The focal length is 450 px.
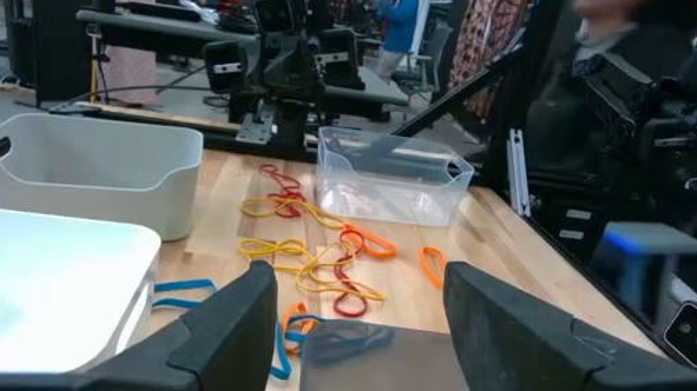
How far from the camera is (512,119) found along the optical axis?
0.755 metres

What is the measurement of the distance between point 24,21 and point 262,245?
172.32 inches

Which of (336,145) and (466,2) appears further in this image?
(466,2)

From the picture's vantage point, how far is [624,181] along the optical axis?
0.819 meters

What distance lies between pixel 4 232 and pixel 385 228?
0.391 metres

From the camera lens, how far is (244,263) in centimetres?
42.7

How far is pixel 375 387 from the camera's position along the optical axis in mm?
313

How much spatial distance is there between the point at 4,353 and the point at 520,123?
2.410 ft

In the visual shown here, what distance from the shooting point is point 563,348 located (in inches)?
2.57

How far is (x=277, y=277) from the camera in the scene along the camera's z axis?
415 millimetres

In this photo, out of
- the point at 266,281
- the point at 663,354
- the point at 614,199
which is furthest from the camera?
the point at 614,199

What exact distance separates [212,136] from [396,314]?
470 mm

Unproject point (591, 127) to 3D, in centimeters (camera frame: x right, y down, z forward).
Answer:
(42.4, -11.8, 80.9)

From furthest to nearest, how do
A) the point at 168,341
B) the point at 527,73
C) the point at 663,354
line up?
1. the point at 527,73
2. the point at 663,354
3. the point at 168,341

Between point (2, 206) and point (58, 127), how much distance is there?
0.135m

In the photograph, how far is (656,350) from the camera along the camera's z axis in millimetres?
423

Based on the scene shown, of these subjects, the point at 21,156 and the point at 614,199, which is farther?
the point at 614,199

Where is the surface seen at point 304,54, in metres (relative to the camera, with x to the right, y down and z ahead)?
(-0.052, -0.164, 0.520)

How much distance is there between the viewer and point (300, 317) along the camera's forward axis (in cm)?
35.8

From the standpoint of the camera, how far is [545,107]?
0.776 metres

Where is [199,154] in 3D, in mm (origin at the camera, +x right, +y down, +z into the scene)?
(-153, -42, 450)

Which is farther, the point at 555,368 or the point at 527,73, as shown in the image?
the point at 527,73

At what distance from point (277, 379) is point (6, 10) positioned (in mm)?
5091
